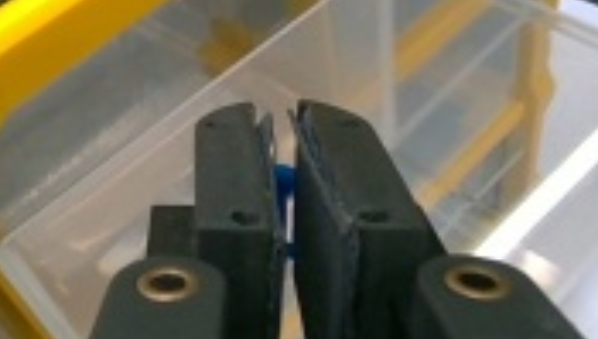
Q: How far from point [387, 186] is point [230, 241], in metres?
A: About 0.02 m.
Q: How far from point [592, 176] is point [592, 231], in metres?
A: About 0.01 m.
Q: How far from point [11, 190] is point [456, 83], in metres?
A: About 0.12 m.
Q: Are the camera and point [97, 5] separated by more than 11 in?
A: Nope.
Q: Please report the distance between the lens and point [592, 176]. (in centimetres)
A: About 13 cm.
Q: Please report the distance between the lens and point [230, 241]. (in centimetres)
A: About 8 cm.
